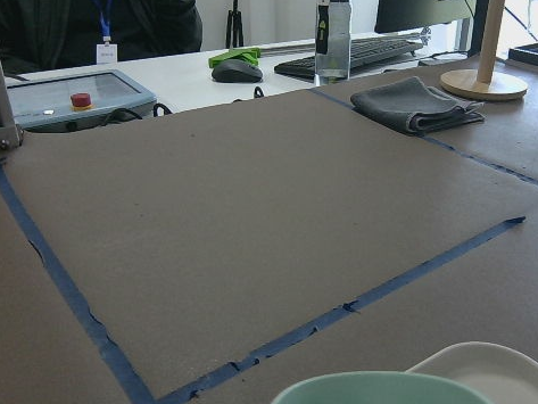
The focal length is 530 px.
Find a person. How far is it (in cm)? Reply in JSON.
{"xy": [85, 0], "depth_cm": 146.3}
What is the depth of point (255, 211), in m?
0.438
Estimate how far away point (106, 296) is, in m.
0.333
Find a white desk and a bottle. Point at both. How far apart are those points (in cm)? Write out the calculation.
White desk: at (207, 87), depth ~ 109.4 cm
Bottle: at (332, 24), depth ~ 98.2 cm
Gap in the image plane ~ 27.7 cm
Depth gap = 109.4 - 98.2 = 11.2 cm
Distance = sqrt(gap in the image plane**2 + depth gap**2) = sqrt(27.7**2 + 11.2**2) = 29.9 cm
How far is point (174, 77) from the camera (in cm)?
114.2
